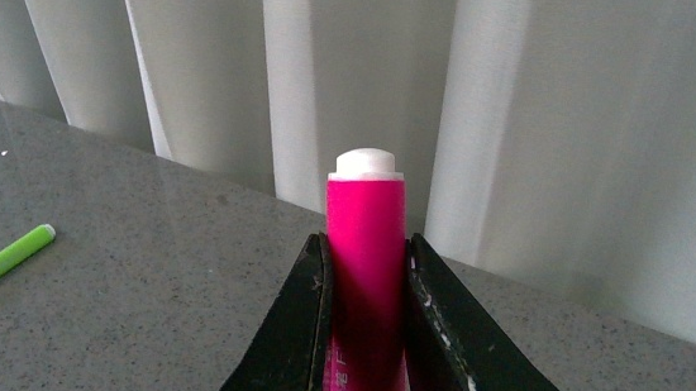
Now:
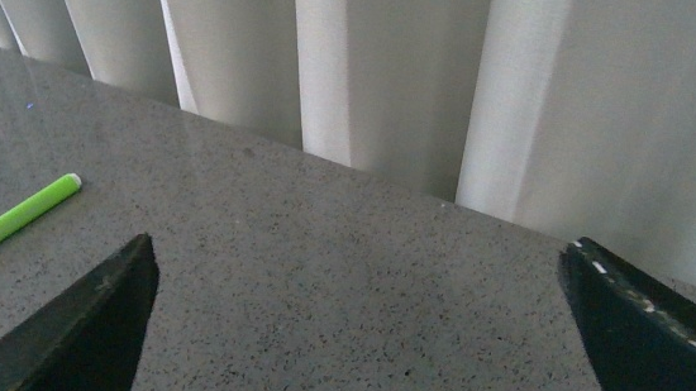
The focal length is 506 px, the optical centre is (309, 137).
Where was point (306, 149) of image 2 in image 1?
[279, 196]
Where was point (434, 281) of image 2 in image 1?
hidden
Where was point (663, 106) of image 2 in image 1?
[609, 157]
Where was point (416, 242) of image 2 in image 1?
hidden
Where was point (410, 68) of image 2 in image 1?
[376, 119]
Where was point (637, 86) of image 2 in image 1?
[584, 139]
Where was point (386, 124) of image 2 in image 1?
hidden
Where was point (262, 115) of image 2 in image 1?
[236, 161]
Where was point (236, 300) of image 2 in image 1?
[208, 352]
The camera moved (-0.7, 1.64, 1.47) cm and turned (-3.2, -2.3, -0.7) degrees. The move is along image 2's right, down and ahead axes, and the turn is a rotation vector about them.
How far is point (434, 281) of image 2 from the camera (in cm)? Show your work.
Match in image 1: hidden, so can't triangulate
Depth by eye: about 32.8 cm
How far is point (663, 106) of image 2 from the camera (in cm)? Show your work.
Match in image 1: (609, 157)
Lens distortion: small
Corrected for the turn = (609, 157) rotated by (3.2, 2.3, 0.7) degrees = (637, 133)
Parallax in y = 133 - 106 = 27 px
Pixels from centre = 133 - 137 = -4 px
Depth = (focal length * move down - pixels from centre * move ahead) / parallax = (506 * 1.64 - (-4) * 1.47) / 27 = (829.84 - (-5.88)) / 27 = 835.72 / 27 = 31.0 cm
